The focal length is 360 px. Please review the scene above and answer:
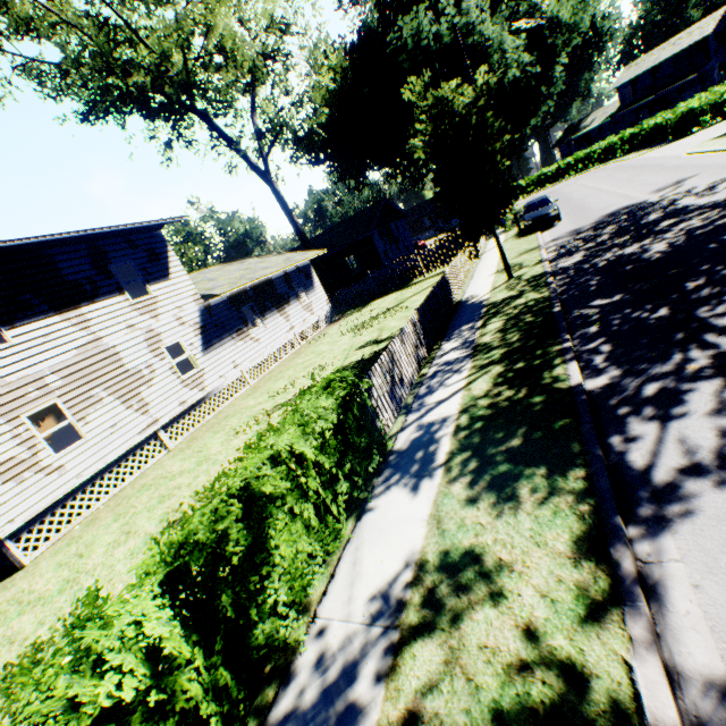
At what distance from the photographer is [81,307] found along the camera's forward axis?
1255cm

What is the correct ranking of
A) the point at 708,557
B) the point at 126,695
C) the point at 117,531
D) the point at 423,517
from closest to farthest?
the point at 126,695 → the point at 708,557 → the point at 423,517 → the point at 117,531

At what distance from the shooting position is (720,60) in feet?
149

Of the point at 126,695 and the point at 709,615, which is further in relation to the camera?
the point at 709,615

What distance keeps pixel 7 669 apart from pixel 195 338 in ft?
38.9

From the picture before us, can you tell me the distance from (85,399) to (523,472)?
13362 millimetres

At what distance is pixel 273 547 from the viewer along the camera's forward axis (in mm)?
3994

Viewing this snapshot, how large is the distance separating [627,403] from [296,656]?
17.6ft

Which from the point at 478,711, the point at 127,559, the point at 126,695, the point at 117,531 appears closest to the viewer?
the point at 126,695

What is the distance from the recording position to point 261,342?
19375mm

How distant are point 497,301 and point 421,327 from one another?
3.28 metres

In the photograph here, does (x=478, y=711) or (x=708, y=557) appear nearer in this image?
(x=478, y=711)

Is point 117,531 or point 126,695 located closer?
point 126,695

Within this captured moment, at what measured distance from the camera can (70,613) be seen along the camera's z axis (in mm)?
6688

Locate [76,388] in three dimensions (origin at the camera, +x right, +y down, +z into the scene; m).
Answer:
(-9.34, 0.83, 11.84)

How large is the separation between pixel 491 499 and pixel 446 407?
9.09 feet

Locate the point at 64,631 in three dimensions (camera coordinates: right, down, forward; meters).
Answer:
(-5.17, 4.64, 6.28)

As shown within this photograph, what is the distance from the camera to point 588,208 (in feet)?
69.0

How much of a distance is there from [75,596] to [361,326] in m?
14.7

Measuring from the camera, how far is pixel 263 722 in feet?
11.2

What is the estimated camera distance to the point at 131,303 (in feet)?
46.1

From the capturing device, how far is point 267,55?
2933 cm

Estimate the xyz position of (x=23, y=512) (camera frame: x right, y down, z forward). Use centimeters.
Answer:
(-940, 413, 1005)
